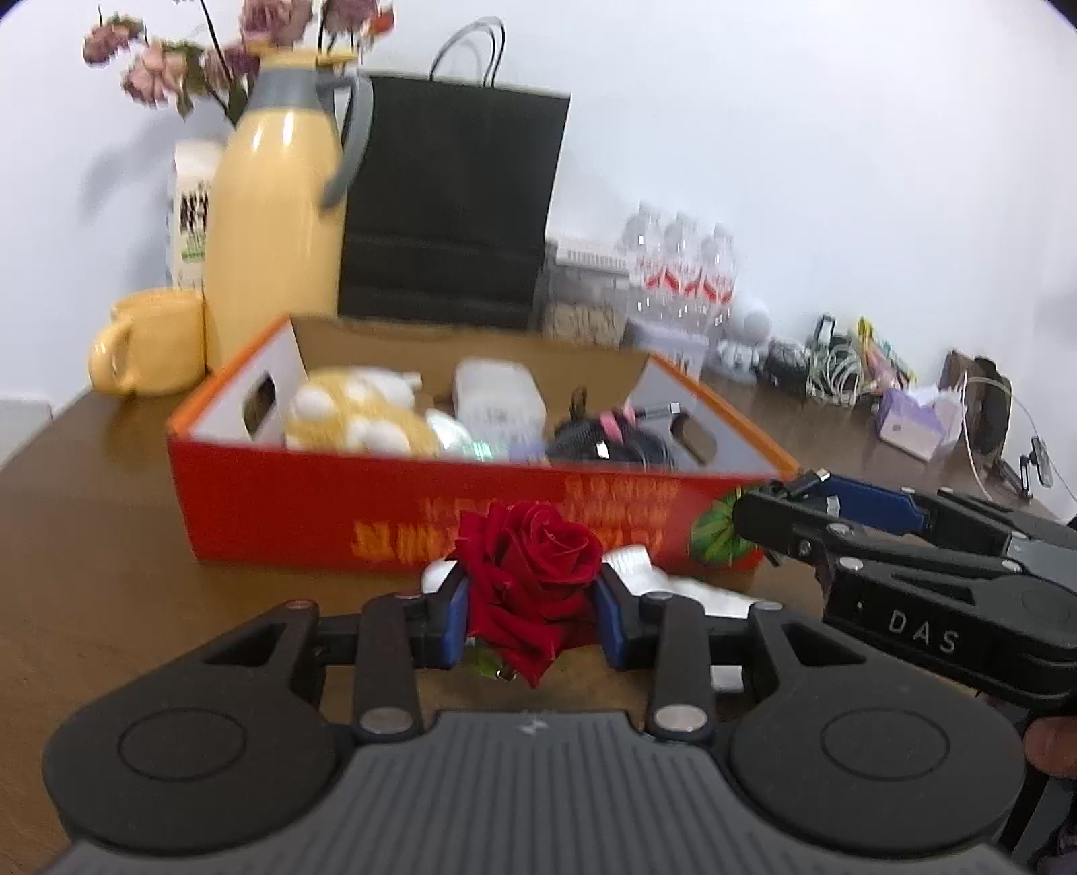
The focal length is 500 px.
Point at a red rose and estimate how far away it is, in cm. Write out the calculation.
Pixel: (532, 563)
Edge pixels: (518, 671), (531, 502)
Apparent span = √((531 - 518)² + (671 - 502)²) = 169 px
Actual span ≈ 4.8 cm
Depth = focal length × actual span / apparent span = 500 × 4.8 / 169 = 14.2 cm
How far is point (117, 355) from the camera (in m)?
0.304
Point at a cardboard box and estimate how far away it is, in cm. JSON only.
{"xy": [256, 499], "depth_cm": 19.5}
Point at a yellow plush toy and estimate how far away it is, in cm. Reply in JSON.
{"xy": [345, 408], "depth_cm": 26.5}
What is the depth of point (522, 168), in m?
0.502
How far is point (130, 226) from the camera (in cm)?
49.6
